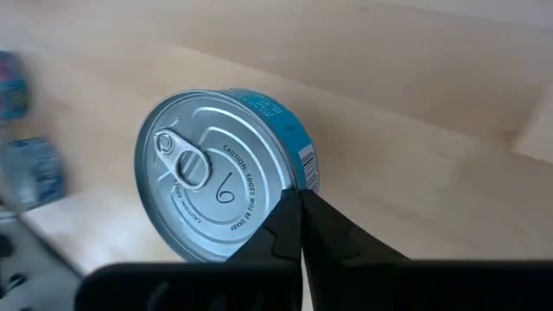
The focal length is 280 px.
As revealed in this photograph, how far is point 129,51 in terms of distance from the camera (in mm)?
227

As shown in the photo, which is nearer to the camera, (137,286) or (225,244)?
(137,286)

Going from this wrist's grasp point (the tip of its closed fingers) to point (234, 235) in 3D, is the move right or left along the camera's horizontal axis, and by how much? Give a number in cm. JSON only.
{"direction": "left", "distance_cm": 2.9}

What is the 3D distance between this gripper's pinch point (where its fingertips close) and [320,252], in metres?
0.036

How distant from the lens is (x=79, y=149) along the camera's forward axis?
0.306 metres

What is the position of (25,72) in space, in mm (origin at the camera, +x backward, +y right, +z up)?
(-326, -292, 94)

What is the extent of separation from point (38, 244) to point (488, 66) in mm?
593

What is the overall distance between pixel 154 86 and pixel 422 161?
0.643ft

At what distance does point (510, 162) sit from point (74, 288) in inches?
20.70

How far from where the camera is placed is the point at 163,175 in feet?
0.459

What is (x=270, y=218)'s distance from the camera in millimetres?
79

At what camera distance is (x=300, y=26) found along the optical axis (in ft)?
0.499

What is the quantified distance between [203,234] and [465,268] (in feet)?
0.388

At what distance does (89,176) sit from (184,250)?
0.231 m

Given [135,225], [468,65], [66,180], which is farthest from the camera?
[66,180]

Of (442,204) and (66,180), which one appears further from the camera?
(66,180)

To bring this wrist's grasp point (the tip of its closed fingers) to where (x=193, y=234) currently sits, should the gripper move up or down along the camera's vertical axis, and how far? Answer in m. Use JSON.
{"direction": "down", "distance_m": 0.021}

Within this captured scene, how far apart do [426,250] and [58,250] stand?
48.9 centimetres

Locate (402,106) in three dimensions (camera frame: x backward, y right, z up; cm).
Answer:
(-13.6, 6.2, 2.3)

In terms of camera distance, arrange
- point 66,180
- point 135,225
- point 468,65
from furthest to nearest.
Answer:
1. point 66,180
2. point 135,225
3. point 468,65

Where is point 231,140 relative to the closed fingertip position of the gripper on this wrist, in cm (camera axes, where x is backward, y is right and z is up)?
(-0.8, -2.9, 2.4)

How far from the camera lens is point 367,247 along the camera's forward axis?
6.3cm

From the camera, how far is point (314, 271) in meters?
0.083

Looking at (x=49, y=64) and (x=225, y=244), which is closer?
(x=225, y=244)

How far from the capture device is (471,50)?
11.8cm

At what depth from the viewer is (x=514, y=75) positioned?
0.371 feet

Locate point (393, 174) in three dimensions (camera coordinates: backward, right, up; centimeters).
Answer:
(-14.6, 6.1, -1.1)
